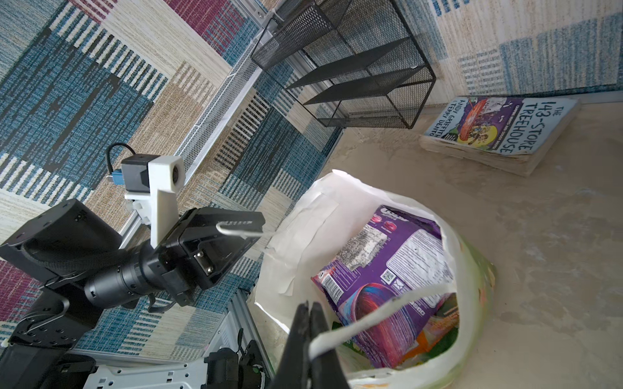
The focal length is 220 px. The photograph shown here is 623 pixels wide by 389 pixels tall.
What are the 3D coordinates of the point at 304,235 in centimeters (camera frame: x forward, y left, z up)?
(28.6, 0.5, -5.3)

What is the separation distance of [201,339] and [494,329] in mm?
853

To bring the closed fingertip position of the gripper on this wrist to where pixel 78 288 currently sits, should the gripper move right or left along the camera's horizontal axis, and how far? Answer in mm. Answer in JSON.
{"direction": "left", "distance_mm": 244}

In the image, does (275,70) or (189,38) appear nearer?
(189,38)

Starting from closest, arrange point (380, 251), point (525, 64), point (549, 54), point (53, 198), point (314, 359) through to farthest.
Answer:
1. point (314, 359)
2. point (380, 251)
3. point (549, 54)
4. point (525, 64)
5. point (53, 198)

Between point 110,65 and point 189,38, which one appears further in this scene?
point 189,38

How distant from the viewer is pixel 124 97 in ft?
1.783

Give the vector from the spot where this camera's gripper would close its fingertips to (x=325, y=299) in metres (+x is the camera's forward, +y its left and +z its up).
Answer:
(0.166, -0.022, -0.069)

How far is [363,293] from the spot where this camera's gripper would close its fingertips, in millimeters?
155

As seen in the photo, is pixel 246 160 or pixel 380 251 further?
pixel 246 160

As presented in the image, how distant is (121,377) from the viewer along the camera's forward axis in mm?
387

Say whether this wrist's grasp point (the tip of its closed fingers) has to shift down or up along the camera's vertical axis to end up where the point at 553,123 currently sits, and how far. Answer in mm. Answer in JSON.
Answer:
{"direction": "up", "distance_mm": 149}

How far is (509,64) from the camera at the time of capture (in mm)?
398

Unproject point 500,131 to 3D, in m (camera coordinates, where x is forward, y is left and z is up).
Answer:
(0.383, -0.337, 0.099)

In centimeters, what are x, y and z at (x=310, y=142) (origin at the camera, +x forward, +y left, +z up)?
(83.6, -1.0, 17.8)

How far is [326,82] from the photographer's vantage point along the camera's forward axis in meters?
0.731

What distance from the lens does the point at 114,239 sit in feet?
0.800

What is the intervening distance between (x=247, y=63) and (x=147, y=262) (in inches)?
22.80

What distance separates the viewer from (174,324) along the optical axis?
71.9 centimetres

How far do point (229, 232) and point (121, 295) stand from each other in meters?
0.134

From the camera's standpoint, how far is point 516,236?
0.325 meters

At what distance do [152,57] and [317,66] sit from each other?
0.439 meters

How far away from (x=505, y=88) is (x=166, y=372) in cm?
84.4

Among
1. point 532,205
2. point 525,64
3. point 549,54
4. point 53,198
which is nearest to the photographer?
point 532,205

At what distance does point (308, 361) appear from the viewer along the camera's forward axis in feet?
0.222

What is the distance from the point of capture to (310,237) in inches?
11.16
